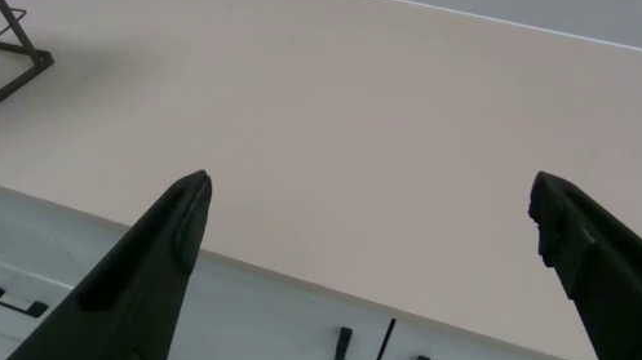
Give the depth of the point at x=358, y=114 relative to the camera. Answer: About 49.9 cm
Is it the point at x=559, y=23 or the point at x=563, y=147 that's farther from the camera? Answer: The point at x=559, y=23
Let me know the depth of the point at x=362, y=290. Answer: About 33.9 cm
What is the depth value of the point at x=337, y=300? Answer: About 34.4 cm
Distance of the point at x=282, y=146 from the lens? Answer: About 45.2 cm
I'm checking: the point at x=48, y=45 further than 70 cm from the camera? Answer yes or no. Answer: No
